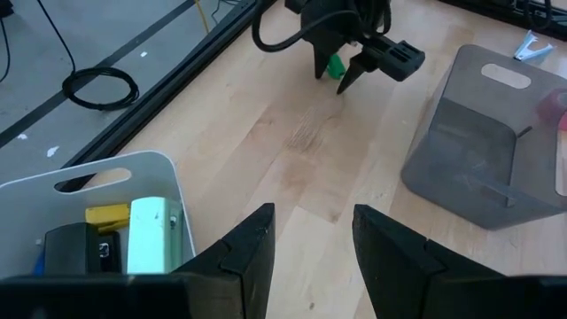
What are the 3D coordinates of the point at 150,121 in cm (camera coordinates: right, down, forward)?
(-16.7, -5.0, 35.1)

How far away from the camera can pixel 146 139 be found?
338mm

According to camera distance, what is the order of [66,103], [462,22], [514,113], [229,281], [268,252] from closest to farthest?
[229,281], [268,252], [514,113], [462,22], [66,103]

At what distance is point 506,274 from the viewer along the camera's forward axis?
0.944 feet

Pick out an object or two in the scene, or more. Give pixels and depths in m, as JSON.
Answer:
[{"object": "mint-green oblong stapler", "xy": [148, 235], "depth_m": 0.227}]

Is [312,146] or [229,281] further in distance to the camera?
[312,146]

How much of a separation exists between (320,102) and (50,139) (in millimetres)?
1374

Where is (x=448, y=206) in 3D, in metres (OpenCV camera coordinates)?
(0.179, 0.047, 0.313)

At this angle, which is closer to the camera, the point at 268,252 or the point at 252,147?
the point at 268,252

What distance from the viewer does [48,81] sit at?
1.414 m

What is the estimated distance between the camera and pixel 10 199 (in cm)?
21.7

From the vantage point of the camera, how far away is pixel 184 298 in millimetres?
36

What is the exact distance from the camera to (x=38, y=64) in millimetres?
1464

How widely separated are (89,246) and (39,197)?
0.062 metres

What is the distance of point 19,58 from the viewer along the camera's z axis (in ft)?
4.841

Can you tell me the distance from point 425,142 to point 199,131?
0.829ft

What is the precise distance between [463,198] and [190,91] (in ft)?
1.144

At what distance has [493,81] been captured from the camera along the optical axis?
36.9cm
